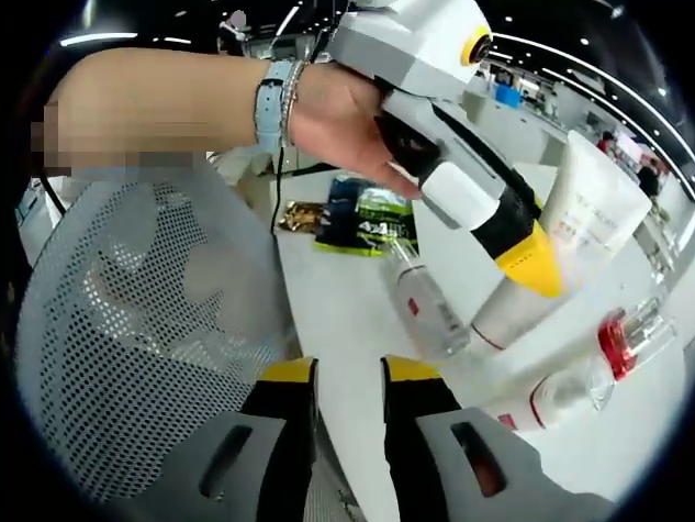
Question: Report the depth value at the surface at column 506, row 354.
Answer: 17.4 centimetres

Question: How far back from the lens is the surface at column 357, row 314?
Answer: 20.7 centimetres

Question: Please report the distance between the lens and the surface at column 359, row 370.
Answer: 17.4 centimetres

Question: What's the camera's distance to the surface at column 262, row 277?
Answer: 22.4 centimetres

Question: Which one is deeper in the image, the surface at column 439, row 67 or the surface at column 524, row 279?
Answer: The surface at column 524, row 279

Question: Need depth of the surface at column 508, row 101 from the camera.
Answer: 169.3 centimetres

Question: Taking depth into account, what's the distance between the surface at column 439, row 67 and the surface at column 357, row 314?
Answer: 19.5 centimetres

